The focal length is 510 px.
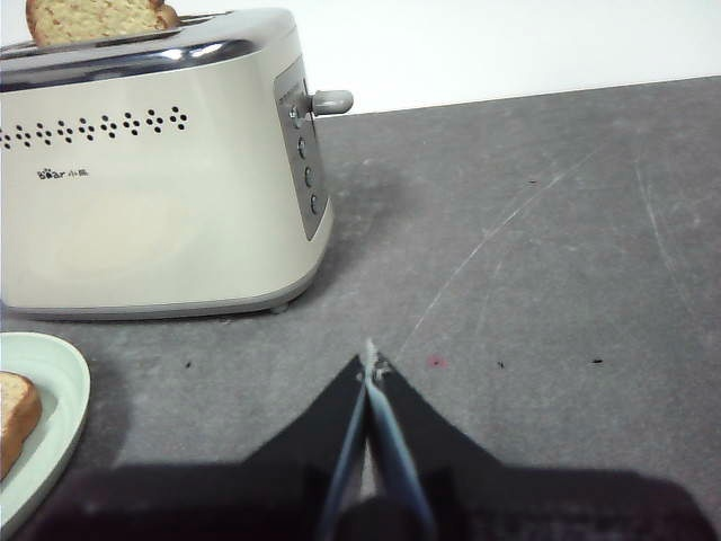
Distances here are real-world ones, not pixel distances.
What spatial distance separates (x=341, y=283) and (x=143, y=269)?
137 millimetres

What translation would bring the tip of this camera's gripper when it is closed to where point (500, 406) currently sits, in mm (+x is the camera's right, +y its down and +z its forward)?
(70, 47, 136)

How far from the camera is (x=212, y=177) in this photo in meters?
0.295

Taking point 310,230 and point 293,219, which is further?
point 310,230

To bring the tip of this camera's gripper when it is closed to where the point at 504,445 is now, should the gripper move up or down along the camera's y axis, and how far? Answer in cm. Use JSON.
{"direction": "down", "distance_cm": 6.1}

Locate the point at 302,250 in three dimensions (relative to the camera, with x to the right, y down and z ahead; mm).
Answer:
(-46, -12, 349)

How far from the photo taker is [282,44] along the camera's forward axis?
0.310 m

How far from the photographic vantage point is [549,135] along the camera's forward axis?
58.1 centimetres

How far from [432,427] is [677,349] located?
25.5 centimetres

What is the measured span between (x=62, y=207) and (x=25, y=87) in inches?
2.84

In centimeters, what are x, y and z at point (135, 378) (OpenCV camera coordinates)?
(-14.8, 6.9, 32.4)

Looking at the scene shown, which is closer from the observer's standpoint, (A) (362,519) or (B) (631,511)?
(B) (631,511)

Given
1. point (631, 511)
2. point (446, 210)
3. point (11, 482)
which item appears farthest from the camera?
point (446, 210)

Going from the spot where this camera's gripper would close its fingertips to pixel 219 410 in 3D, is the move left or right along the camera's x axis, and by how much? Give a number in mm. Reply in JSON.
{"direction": "left", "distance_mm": 86}

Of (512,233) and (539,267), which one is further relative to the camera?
(512,233)

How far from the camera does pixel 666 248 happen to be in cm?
37.1

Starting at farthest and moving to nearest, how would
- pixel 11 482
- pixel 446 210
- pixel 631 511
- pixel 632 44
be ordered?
1. pixel 632 44
2. pixel 446 210
3. pixel 11 482
4. pixel 631 511

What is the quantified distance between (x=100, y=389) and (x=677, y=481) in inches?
12.52

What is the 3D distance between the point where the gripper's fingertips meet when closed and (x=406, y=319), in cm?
20.8

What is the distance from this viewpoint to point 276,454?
0.266ft

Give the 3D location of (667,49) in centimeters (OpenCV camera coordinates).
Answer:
(39.3, -29.0, 67.2)

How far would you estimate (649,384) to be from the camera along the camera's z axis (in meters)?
0.270

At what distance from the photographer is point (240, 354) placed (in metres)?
0.330

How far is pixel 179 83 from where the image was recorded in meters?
0.265

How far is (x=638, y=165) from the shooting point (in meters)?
0.490

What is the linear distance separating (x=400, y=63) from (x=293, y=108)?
0.433 meters

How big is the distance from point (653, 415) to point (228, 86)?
277 millimetres
